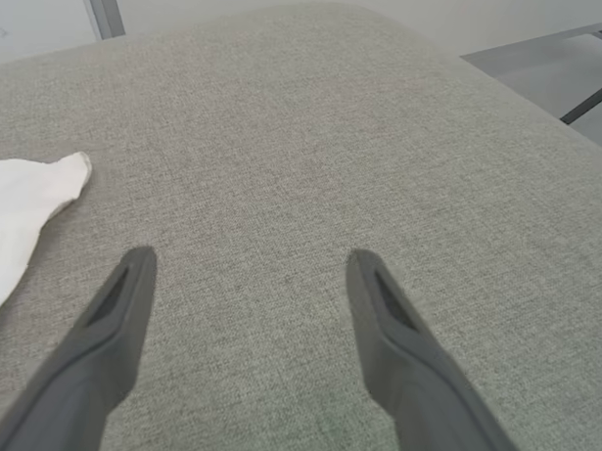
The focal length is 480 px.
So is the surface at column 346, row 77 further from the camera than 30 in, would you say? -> no
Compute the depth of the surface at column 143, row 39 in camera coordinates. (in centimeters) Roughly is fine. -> approximately 35 cm
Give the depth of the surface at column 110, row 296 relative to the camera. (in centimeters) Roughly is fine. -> approximately 9 cm
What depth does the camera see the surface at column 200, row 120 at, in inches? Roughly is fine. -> approximately 10 in
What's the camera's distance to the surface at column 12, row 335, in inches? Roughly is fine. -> approximately 7 in
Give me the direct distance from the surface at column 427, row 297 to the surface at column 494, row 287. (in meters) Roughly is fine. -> approximately 0.03 m
